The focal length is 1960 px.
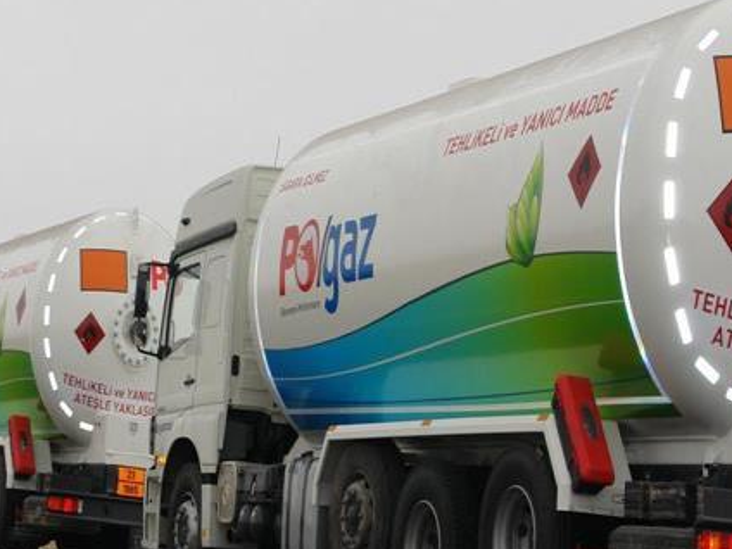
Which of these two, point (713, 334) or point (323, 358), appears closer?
point (713, 334)

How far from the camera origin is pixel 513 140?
1264 centimetres

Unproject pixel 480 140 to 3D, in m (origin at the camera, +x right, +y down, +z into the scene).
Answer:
(0.77, -0.89, 13.08)

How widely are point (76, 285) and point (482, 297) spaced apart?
30.8 ft

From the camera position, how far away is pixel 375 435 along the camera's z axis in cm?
1390

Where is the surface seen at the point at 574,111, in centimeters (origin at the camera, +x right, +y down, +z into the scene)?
(128, -100, 1200)

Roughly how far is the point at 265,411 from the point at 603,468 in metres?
5.91

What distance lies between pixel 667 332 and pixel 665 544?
1198mm

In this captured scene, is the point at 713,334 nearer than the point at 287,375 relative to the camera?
Yes

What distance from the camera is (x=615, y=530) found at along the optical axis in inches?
442

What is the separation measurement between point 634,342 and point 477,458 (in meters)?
2.31

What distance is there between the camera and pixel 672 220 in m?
11.0

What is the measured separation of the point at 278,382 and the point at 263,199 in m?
2.07

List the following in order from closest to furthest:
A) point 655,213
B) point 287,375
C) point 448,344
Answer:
point 655,213 < point 448,344 < point 287,375

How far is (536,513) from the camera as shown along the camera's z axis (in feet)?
38.7

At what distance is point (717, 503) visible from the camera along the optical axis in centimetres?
1067

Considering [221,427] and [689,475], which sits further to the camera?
[221,427]

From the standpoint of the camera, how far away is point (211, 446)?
55.3 ft

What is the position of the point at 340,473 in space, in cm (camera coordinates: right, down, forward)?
(-19, 149, 1464)

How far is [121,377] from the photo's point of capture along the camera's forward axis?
2114 centimetres

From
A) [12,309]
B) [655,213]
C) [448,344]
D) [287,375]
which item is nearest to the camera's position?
[655,213]

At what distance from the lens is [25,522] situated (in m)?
21.7

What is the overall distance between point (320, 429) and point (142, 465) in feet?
20.2
